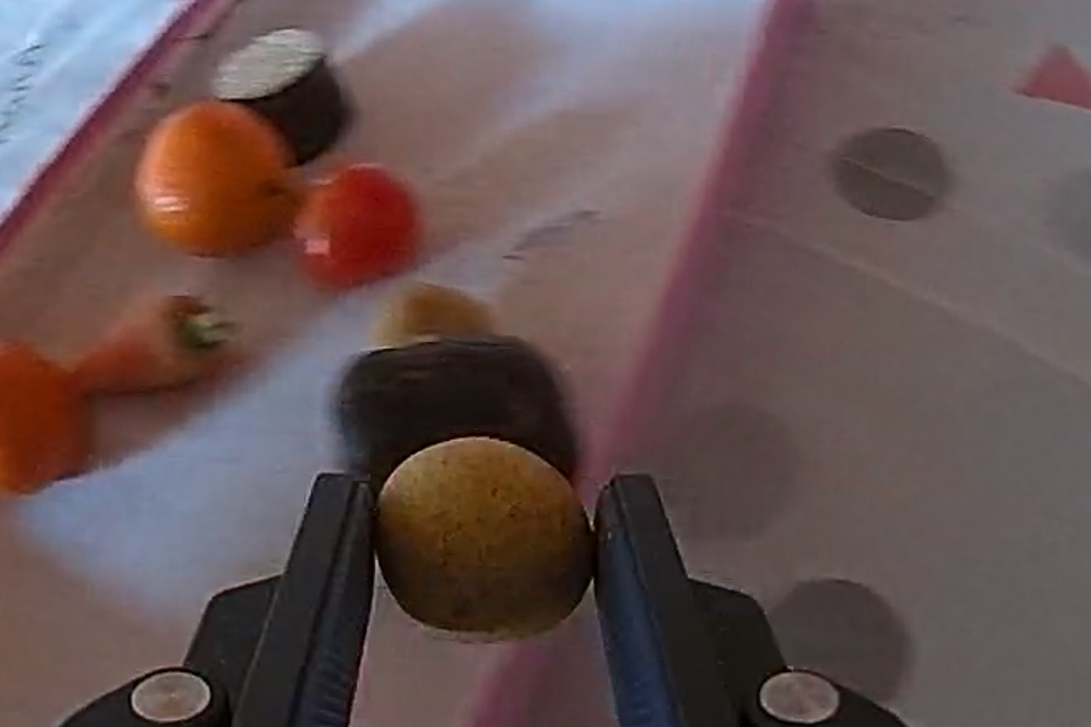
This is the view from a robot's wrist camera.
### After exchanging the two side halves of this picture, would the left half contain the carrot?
no

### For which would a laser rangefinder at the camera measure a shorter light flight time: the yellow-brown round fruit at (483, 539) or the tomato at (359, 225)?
the yellow-brown round fruit

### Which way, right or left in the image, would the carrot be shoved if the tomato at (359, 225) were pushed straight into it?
left

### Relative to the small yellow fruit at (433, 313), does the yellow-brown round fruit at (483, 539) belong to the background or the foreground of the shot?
the foreground

